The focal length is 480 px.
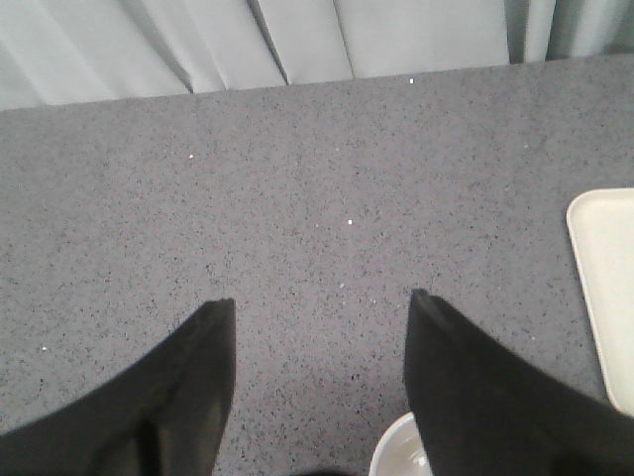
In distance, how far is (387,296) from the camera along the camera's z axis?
1.489 ft

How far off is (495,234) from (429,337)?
0.392 meters

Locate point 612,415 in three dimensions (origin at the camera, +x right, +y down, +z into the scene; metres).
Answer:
(0.042, 0.028, 0.069)

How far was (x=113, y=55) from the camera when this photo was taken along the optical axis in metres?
0.635

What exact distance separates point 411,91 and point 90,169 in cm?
41.9

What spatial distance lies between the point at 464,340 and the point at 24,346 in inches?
21.03

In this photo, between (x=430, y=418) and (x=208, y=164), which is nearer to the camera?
(x=430, y=418)

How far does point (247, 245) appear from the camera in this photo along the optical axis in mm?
517

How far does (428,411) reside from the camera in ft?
0.346

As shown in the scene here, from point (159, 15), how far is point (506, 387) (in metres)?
0.615

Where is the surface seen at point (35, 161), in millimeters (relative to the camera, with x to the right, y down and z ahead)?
(-381, -74, 660)

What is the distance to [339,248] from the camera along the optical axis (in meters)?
0.493

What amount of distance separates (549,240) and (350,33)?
1.073ft

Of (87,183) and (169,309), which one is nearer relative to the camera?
(169,309)

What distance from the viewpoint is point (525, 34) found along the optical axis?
570mm

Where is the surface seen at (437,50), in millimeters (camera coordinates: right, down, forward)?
(144, -199, 588)

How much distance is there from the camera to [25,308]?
1.730 feet

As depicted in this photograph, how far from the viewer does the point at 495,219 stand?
18.74 inches

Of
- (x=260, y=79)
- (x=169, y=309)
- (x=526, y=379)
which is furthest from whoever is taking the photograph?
(x=260, y=79)

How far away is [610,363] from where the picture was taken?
38.3 cm

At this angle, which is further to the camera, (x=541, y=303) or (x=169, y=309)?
(x=169, y=309)

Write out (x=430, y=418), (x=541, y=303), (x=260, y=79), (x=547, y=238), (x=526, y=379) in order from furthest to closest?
(x=260, y=79) > (x=547, y=238) > (x=541, y=303) > (x=430, y=418) > (x=526, y=379)

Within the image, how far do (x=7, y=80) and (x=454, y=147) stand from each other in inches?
24.53
